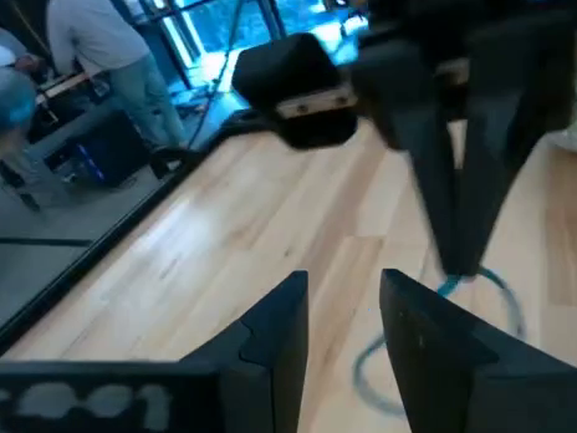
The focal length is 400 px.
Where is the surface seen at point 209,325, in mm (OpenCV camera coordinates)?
(-75, 104, 389)

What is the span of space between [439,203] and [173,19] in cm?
462.4

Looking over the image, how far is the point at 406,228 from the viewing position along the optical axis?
0.398 m

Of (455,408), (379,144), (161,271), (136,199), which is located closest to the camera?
(455,408)

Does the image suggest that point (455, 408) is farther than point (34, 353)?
No

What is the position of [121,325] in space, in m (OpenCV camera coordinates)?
(-0.179, 0.117, 0.440)

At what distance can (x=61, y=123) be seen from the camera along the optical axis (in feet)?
11.020

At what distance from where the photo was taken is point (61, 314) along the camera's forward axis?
0.504 meters

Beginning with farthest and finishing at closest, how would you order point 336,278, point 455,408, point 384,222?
point 384,222 > point 336,278 > point 455,408

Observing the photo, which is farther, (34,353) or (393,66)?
(34,353)

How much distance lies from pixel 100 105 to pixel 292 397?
12.304 feet

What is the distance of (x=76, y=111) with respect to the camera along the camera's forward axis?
341.4cm

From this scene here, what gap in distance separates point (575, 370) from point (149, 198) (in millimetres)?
672

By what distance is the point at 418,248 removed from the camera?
14.49 inches

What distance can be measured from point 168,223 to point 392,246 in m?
0.350

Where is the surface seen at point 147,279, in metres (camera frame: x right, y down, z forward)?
(-0.170, 0.076, 0.496)

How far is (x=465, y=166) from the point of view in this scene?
12.7 cm

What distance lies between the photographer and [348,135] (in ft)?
0.682

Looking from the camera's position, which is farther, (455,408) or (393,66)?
(393,66)

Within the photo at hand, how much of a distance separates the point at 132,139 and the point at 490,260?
3600 mm

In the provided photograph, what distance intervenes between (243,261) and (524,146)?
0.353 m

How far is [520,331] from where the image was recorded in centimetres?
26.6

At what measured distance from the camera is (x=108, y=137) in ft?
11.111
